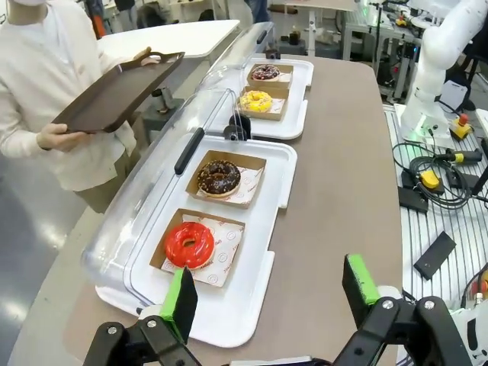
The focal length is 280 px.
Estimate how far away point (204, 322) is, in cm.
41.3
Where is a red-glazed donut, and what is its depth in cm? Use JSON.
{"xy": [194, 255], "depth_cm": 46.1}
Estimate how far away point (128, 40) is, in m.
1.477
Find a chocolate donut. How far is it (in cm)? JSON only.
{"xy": [219, 177], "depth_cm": 58.1}
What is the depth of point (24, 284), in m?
1.346
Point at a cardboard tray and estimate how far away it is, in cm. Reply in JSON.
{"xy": [246, 162], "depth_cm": 61.6}
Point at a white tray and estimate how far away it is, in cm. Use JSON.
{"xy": [287, 129], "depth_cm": 69.3}
